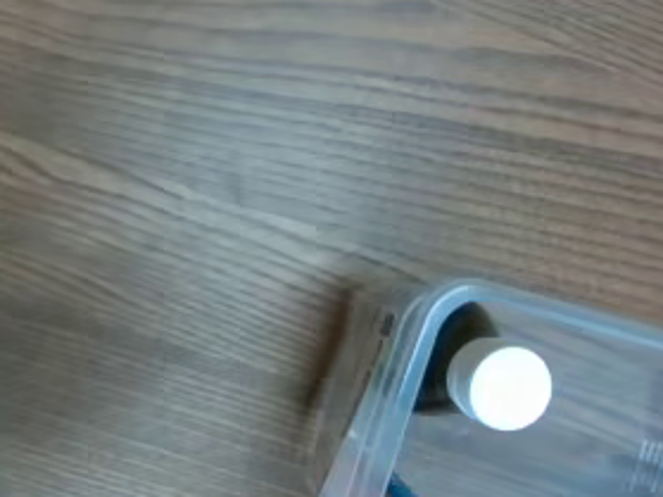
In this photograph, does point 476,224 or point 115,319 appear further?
point 476,224

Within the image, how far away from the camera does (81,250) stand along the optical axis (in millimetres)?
343

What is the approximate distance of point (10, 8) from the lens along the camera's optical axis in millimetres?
327

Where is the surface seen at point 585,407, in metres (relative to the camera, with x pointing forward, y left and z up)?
(0.425, -0.126, -0.082)

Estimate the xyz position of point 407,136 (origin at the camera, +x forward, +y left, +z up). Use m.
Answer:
(0.387, -0.034, 0.053)

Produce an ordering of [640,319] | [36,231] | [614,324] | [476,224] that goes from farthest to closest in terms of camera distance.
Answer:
[640,319] → [476,224] → [36,231] → [614,324]

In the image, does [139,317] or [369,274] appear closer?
[139,317]

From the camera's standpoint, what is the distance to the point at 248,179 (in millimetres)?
365

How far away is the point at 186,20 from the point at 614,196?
229 mm

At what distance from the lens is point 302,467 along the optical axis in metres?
0.382

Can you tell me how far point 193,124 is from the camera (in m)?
0.355

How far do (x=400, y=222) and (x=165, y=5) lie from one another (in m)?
0.151

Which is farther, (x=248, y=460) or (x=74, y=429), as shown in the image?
(x=248, y=460)

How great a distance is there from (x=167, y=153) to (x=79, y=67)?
0.182ft

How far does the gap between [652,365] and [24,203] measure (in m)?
0.325

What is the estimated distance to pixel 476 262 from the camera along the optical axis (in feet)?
1.320

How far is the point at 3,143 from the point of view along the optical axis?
0.329 meters

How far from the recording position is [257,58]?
1.188 ft

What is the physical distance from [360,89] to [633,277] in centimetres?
17.1

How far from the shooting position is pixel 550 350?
417 mm

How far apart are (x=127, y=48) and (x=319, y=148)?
101mm

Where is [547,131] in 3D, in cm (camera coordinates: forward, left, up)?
(40.8, -10.2, 5.6)

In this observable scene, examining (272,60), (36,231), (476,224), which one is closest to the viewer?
(36,231)
